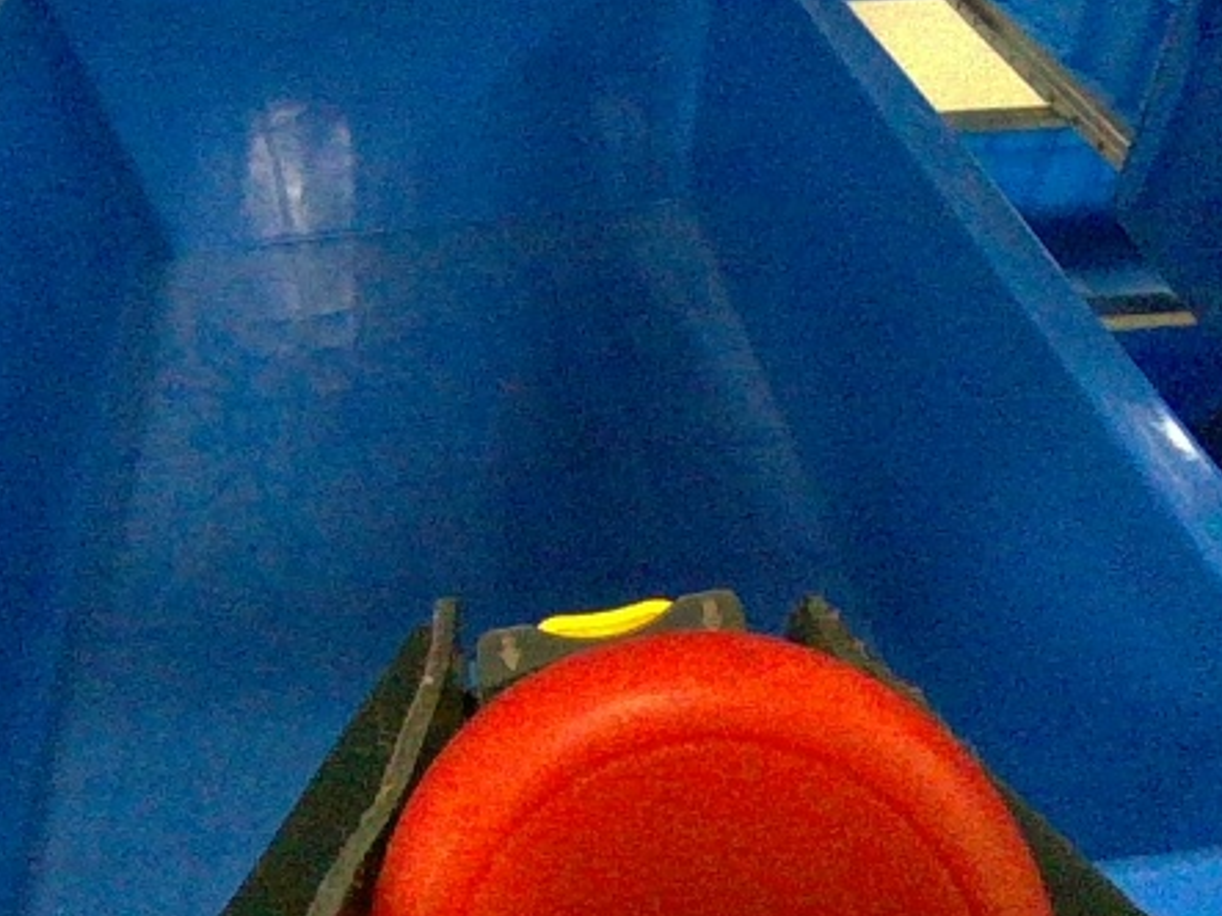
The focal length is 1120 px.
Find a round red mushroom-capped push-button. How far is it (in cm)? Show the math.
Location: (718, 862)
Edges: (390, 840), (1024, 840)
Size in pixels = 1024 - 390 = 634 px
Physical size ≈ 3.6 cm
Distance = focal length · physical size / size in pixels = 1120 · 3.6 / 634 = 6.4 cm
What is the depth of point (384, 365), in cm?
55.0
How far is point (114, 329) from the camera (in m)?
0.546
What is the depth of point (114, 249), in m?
0.557
